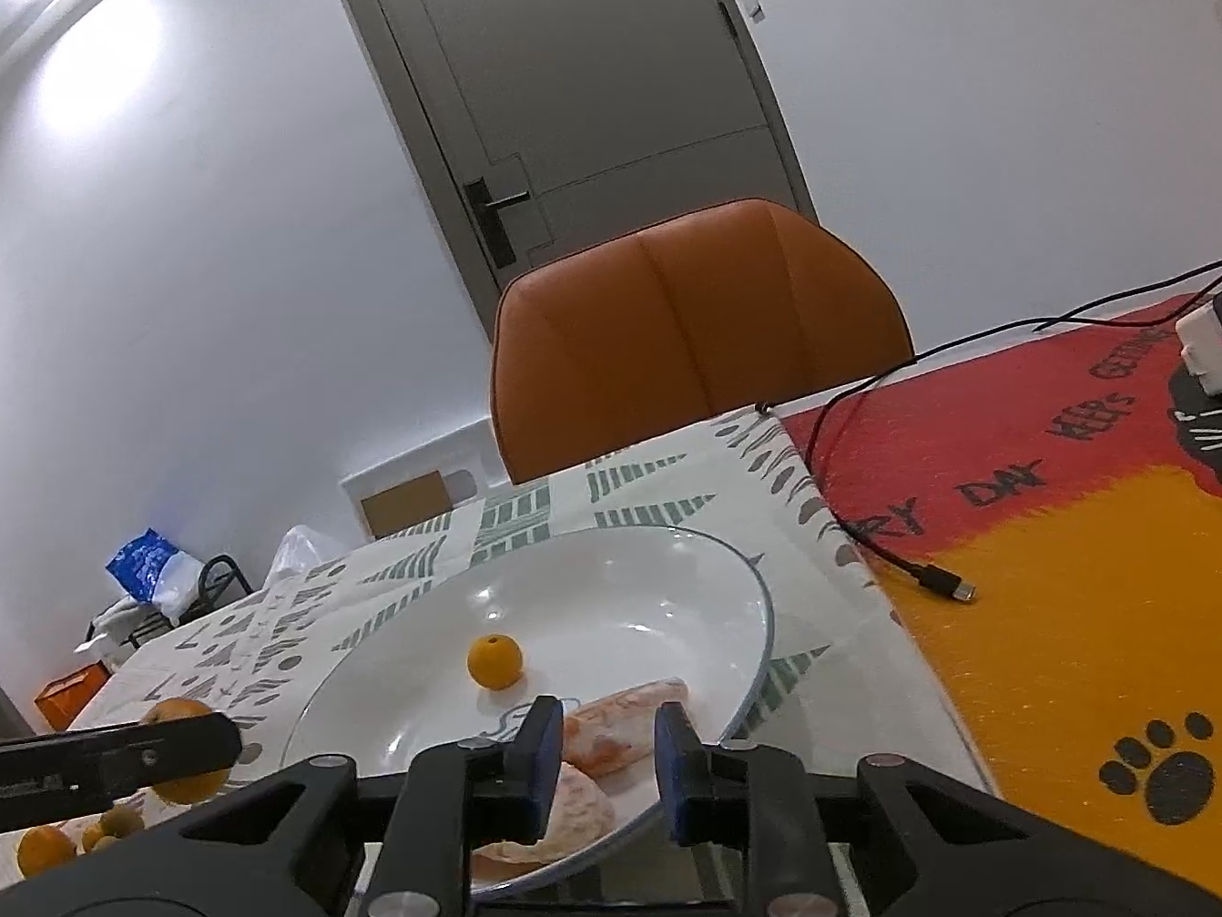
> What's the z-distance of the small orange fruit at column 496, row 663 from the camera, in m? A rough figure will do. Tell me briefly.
About 0.30 meters from the camera.
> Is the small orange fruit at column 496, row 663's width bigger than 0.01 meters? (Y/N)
Y.
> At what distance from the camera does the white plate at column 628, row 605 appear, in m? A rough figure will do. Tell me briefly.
Roughly 0.31 meters.
